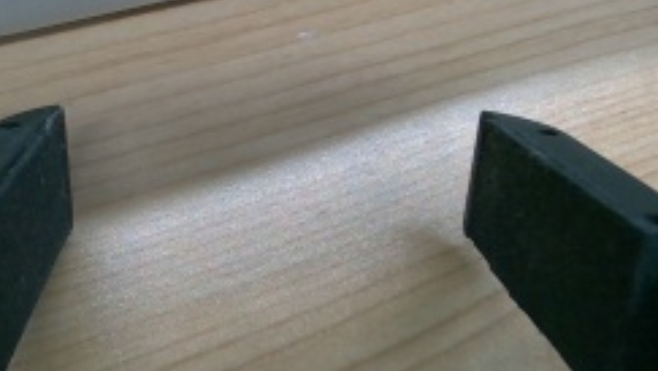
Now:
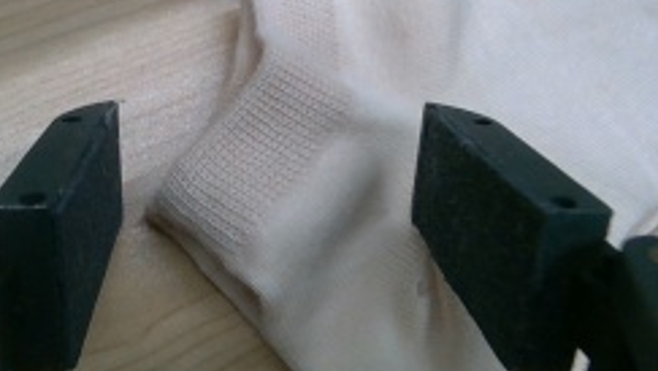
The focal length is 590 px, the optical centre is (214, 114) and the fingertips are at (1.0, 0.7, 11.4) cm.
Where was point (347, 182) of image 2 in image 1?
out of view
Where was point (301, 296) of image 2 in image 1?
out of view
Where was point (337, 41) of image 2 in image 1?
out of view
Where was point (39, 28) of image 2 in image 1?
[560, 52]
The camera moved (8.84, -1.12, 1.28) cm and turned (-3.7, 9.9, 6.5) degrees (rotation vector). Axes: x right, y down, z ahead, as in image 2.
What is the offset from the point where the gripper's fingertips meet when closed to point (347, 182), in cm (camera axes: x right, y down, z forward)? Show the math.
In image 1: out of view, so can't triangulate
Depth ≈ 9.6 cm
Right of the camera = (x − centre x) × depth ÷ focal length = (347 − 214) × 9.6 ÷ 590 = 2.2 cm
Down from the camera = (y − centre y) × depth ÷ focal length = (182 − 114) × 9.6 ÷ 590 = 1.1 cm
Offset = (right, down, depth) − fingertips = (2.2, 1.1, 9.6) − (1.0, 0.7, 11.4) = (1.2, 0.4, -1.8) cm
Would closing now pinch that exact spot? yes
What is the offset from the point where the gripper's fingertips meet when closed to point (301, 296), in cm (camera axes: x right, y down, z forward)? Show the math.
In image 1: out of view, so can't triangulate
Depth ≈ 9.1 cm
Right of the camera = (x − centre x) × depth ÷ focal length = (301 − 214) × 9.1 ÷ 590 = 1.3 cm
Down from the camera = (y − centre y) × depth ÷ focal length = (296 − 114) × 9.1 ÷ 590 = 2.8 cm
Offset = (right, down, depth) − fingertips = (1.3, 2.8, 9.1) − (1.0, 0.7, 11.4) = (0.3, 2.1, -2.3) cm
Would closing now pinch that exact spot? maybe
